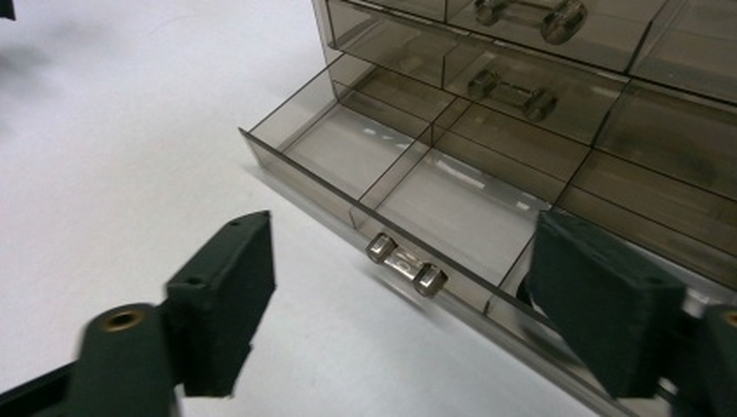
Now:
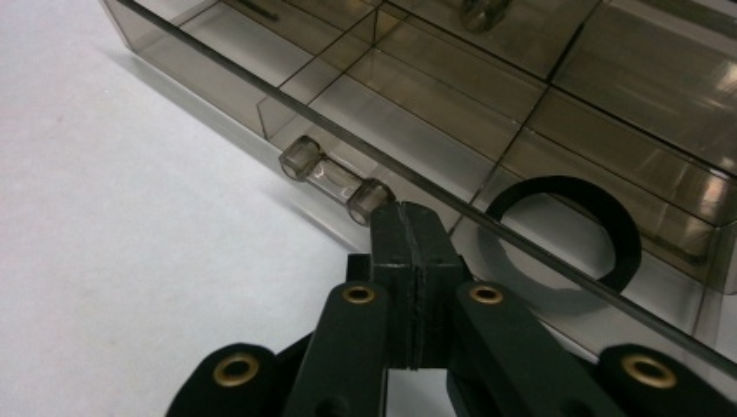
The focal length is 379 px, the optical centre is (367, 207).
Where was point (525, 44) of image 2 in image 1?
[570, 124]
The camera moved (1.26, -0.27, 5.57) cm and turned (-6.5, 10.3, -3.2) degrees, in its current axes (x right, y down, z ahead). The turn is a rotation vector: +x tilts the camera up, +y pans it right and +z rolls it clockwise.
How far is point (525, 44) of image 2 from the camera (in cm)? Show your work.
Match in image 1: (570, 124)
Lens distortion: small
Without the rotation = (570, 124) rotated by (6.5, -10.3, 3.2) degrees = (499, 95)
Parallax in y = 95 - 44 = 51 px
Pixels from centre = 95 - 207 = -112 px
Depth = (focal length · move down - pixels from centre · move ahead) / parallax = (379 · (-0.27) - (-112) · 5.57) / 51 = (-102.33 - (-623.84)) / 51 = 521.51 / 51 = 10.2 cm
